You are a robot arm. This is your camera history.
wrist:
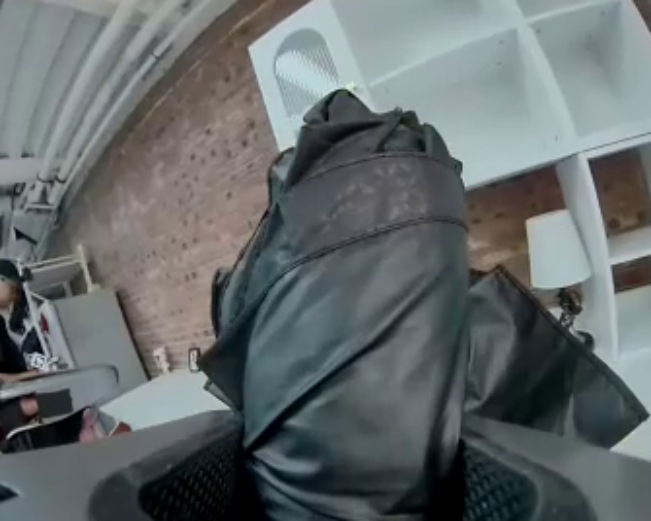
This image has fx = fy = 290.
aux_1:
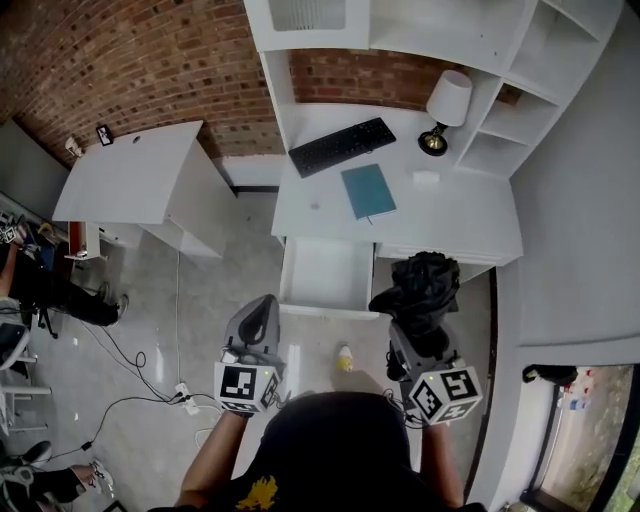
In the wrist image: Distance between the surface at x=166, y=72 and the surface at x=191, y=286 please 1280 millimeters.
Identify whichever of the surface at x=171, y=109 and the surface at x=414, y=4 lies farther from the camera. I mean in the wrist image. The surface at x=171, y=109.
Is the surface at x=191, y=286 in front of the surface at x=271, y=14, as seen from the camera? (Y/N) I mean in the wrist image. N.
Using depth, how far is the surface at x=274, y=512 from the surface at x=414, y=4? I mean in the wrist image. 1146 millimeters.
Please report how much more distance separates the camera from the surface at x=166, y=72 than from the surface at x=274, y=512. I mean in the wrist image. 1394 millimeters.
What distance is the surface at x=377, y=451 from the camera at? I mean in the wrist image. 72 millimeters.
